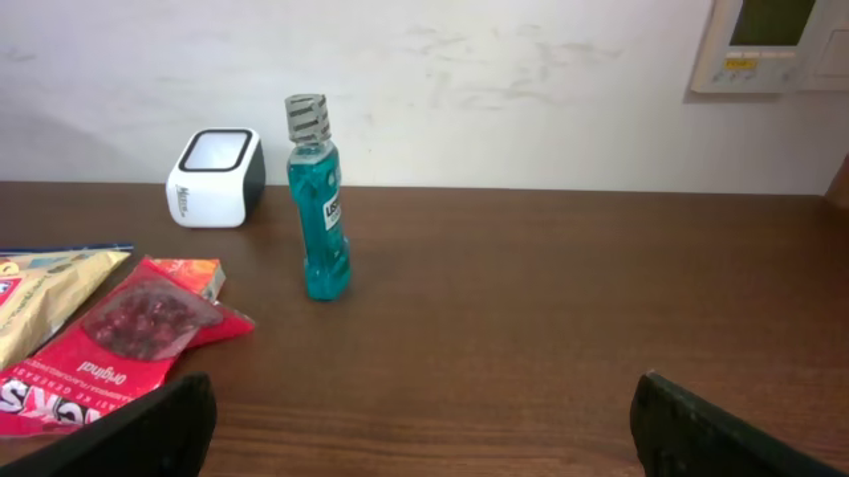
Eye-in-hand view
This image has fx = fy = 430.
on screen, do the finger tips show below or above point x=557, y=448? above
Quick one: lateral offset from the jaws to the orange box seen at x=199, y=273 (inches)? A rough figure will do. left by 8 inches
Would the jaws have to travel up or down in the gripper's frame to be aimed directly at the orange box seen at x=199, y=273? down
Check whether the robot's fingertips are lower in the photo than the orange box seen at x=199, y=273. yes
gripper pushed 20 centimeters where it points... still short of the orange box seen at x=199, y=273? yes
